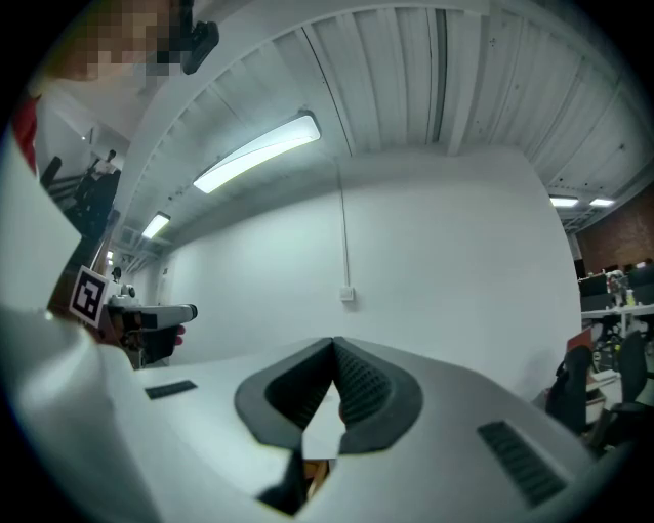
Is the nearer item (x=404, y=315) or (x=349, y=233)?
(x=404, y=315)

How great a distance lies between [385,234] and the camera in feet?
3.40

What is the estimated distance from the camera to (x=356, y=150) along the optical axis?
1.28 metres

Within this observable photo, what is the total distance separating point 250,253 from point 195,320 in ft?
4.15

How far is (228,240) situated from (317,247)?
3.975 feet

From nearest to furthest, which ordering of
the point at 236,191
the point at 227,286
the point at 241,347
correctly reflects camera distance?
the point at 241,347 → the point at 227,286 → the point at 236,191

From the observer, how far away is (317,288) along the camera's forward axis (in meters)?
1.12

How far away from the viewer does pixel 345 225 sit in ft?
3.82

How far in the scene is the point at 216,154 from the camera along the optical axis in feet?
3.75

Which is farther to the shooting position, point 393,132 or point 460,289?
point 393,132

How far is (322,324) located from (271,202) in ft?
4.36

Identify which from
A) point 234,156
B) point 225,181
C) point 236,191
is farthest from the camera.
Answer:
point 236,191

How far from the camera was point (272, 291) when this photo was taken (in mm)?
1255

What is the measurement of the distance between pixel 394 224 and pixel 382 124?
2.923 ft

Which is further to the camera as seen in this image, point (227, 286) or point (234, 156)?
point (227, 286)

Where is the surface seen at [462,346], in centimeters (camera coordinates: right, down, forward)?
(82.7, 52.8, 68.5)

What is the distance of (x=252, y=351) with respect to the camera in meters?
1.18

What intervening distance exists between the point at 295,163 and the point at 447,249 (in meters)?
1.57

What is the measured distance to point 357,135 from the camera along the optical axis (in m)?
1.12

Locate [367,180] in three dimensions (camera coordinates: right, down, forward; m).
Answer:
(0.344, -0.694, 1.204)

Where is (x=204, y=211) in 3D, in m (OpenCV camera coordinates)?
(-1.992, -0.805, 2.072)

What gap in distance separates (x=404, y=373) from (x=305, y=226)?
1.31 metres

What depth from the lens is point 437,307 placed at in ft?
2.65
